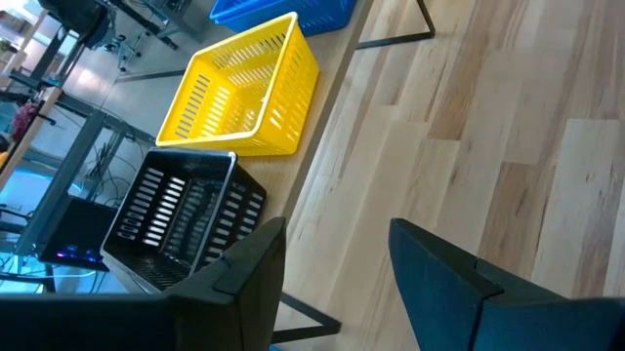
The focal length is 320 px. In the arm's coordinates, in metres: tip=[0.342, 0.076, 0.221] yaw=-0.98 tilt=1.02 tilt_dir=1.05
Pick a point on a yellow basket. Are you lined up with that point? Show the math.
Yellow basket: pixel (246, 89)
Where the gripper would land, going straight down: (483, 309)
Error right in the image ≈ -0.167 m
Error up in the image ≈ 0.235 m
Image right, in the arm's axes = (cos(yaw), sin(yaw)) = (cos(-0.98), sin(-0.98)) = (0.557, -0.830)
Image up, in the arm's axes = (-sin(yaw), cos(yaw)) = (0.830, 0.557)
Move = error right · image right + error up · image up = -0.167 · (0.557, -0.830) + 0.235 · (0.830, 0.557) = (0.102, 0.270) m
Target = tip + move = (0.342, 0.076) + (0.102, 0.270) = (0.444, 0.346) m
Length of the move = √(0.102² + 0.270²) = 0.289 m
Lined up (within 0.02 m)? 0.289 ≥ 0.02, so no
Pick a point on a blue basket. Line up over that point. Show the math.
Blue basket: pixel (324, 15)
Where the gripper would land, going straight down: (483, 309)
Error right in the image ≈ -0.044 m
Error up in the image ≈ 0.240 m
Image right, in the arm's axes = (cos(yaw), sin(yaw)) = (cos(-0.98), sin(-0.98)) = (0.557, -0.830)
Image up, in the arm's axes = (-sin(yaw), cos(yaw)) = (0.830, 0.557)
Move = error right · image right + error up · image up = -0.044 · (0.557, -0.830) + 0.240 · (0.830, 0.557) = (0.175, 0.170) m
Target = tip + move = (0.342, 0.076) + (0.175, 0.170) = (0.517, 0.246) m
Length of the move = √(0.175² + 0.170²) = 0.244 m
Lined up to begin with (within 0.02 m)? 0.244 ≥ 0.02, so no
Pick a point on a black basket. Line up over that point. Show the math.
Black basket: pixel (193, 201)
Where the gripper would land, going straight down: (483, 309)
Error right in the image ≈ -0.242 m
Error up in the image ≈ 0.114 m
Image right, in the arm's axes = (cos(yaw), sin(yaw)) = (cos(-0.98), sin(-0.98)) = (0.557, -0.830)
Image up, in the arm's axes = (-sin(yaw), cos(yaw)) = (0.830, 0.557)
Move = error right · image right + error up · image up = -0.242 · (0.557, -0.830) + 0.114 · (0.830, 0.557) = (-0.040, 0.264) m
Target = tip + move = (0.342, 0.076) + (-0.040, 0.264) = (0.302, 0.340) m
Length of the move = √((-0.040)² + 0.264²) = 0.267 m
Lined up to begin with (within 0.02 m)? 0.267 ≥ 0.02, so no
